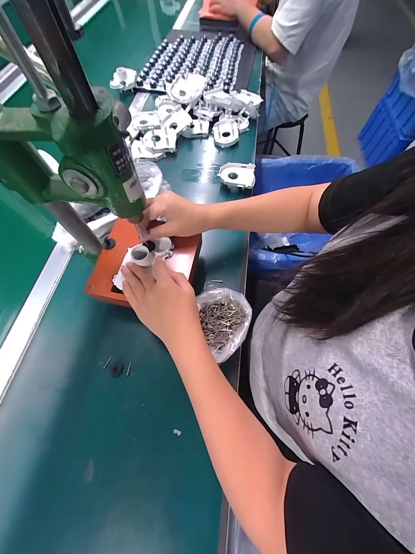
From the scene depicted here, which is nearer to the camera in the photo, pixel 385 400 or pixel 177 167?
pixel 385 400

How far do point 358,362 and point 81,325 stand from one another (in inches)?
15.86

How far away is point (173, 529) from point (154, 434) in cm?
10.1

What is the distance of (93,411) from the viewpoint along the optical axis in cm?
30.2

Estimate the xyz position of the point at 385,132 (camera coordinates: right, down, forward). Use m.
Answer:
(1.023, -0.833, 1.188)

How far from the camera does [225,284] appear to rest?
38.8cm

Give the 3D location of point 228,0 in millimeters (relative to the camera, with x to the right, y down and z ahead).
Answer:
(76, -1027, 767)

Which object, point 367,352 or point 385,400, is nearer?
point 385,400

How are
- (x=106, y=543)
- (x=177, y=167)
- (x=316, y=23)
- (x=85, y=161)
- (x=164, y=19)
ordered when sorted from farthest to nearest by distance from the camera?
(x=164, y=19) > (x=316, y=23) > (x=177, y=167) > (x=106, y=543) > (x=85, y=161)

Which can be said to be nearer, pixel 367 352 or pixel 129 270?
pixel 367 352

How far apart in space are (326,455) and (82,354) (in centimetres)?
35.4

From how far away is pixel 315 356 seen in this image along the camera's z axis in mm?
247

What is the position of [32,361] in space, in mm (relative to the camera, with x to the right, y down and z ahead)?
(-286, 138, 337)

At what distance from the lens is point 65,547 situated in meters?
0.249

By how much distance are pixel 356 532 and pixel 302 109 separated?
1.261 m

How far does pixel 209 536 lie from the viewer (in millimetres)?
250

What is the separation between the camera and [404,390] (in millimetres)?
168

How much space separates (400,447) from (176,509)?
27.1cm

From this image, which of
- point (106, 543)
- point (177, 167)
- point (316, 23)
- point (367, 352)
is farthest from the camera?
point (316, 23)

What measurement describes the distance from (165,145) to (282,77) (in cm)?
68.5

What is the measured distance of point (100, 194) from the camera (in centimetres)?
20.7

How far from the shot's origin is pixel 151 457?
0.282 meters

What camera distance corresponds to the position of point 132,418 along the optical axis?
0.299 meters
